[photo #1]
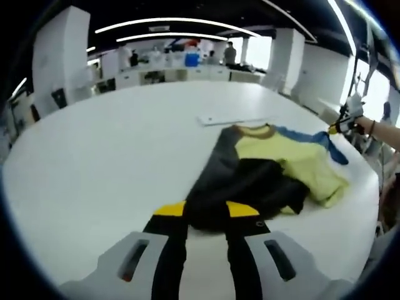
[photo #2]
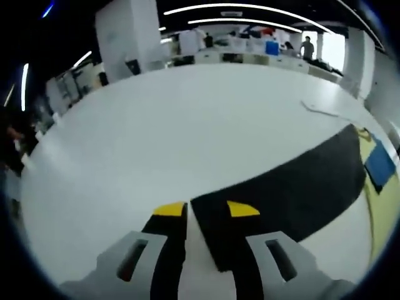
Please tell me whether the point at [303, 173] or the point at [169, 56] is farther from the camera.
the point at [169, 56]
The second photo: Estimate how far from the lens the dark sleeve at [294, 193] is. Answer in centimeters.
12.3 cm
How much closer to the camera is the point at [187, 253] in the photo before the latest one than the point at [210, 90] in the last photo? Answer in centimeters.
24.3 cm
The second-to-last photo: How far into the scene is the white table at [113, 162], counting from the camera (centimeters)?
21.6 cm
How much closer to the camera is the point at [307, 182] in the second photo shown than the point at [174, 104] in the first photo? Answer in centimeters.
33.3 cm
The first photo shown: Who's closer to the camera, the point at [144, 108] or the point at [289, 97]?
the point at [144, 108]
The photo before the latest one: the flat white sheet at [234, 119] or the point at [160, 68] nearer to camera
the flat white sheet at [234, 119]
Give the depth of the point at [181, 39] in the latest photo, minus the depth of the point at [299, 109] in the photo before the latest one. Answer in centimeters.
96.0 cm
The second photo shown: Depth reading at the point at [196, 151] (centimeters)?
19.2 cm
